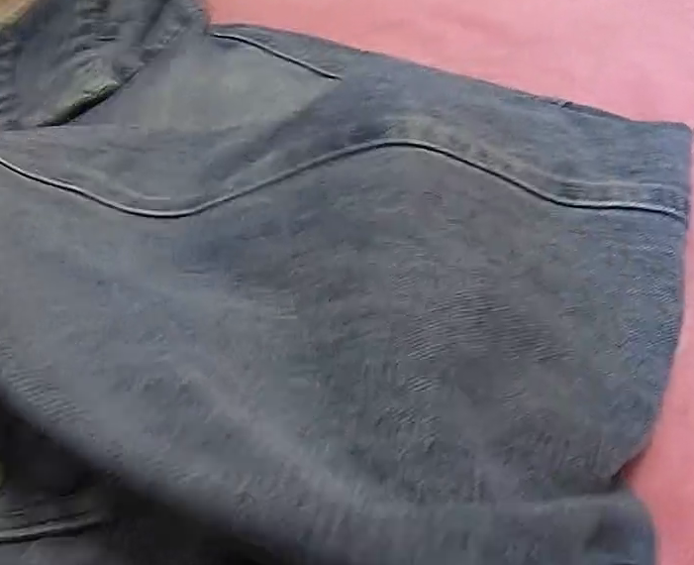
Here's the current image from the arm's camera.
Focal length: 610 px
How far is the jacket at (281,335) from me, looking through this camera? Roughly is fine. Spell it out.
sixteen centimetres
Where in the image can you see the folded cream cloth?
not in view
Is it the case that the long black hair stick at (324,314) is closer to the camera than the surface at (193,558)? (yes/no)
not in view
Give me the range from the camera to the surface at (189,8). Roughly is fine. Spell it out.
thirty-two centimetres
